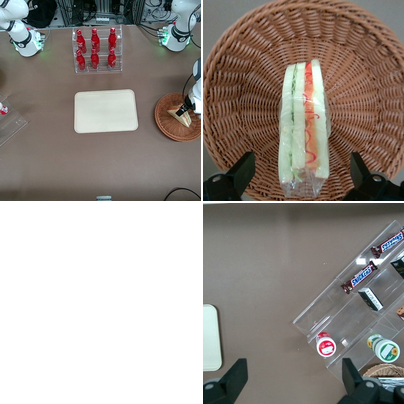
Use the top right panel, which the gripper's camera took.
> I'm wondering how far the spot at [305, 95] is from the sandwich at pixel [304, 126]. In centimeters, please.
About 3 centimeters.
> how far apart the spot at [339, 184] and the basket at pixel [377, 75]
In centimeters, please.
About 18 centimeters.
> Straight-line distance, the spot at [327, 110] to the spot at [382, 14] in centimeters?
About 17 centimeters.
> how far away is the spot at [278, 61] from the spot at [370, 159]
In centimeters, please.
About 20 centimeters.
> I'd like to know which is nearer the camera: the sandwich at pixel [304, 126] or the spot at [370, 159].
The sandwich at pixel [304, 126].
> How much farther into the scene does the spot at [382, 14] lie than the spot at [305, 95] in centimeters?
About 6 centimeters.
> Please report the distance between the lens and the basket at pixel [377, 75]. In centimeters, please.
About 23 centimeters.
